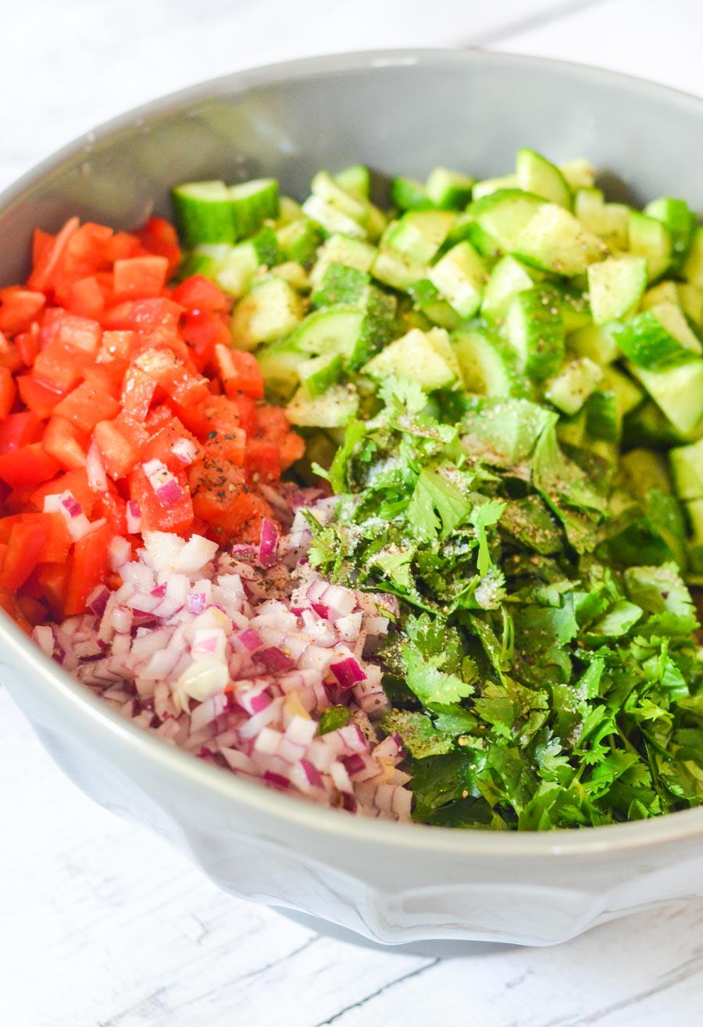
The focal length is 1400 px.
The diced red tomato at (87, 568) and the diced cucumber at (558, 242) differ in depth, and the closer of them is the diced red tomato.
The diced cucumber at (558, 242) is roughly 1.8 centimeters across.
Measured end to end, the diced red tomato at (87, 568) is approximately 2.4 centimeters.
